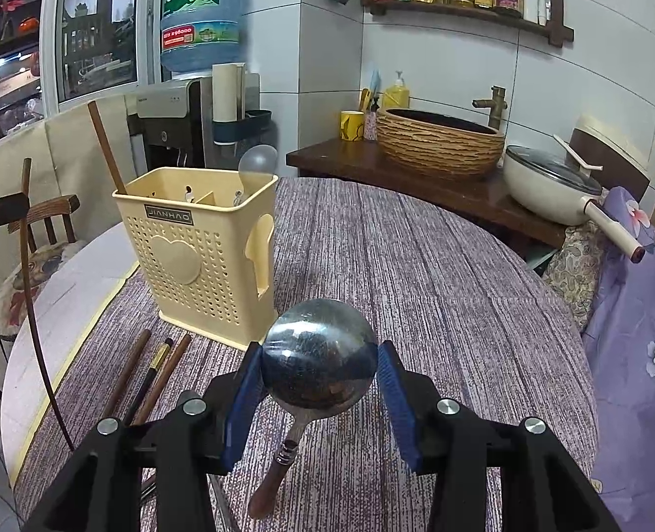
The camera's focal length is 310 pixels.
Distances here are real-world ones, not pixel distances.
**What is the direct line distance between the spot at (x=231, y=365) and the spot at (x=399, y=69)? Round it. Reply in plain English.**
Looks like 113 cm.

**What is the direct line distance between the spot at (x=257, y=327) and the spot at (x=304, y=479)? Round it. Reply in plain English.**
Looks like 14 cm.

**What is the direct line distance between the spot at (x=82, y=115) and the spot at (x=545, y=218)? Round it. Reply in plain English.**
Looks like 133 cm.

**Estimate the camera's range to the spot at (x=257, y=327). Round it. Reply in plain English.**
Roughly 28 cm from the viewpoint.

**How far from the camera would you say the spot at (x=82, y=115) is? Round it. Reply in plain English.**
64 cm.

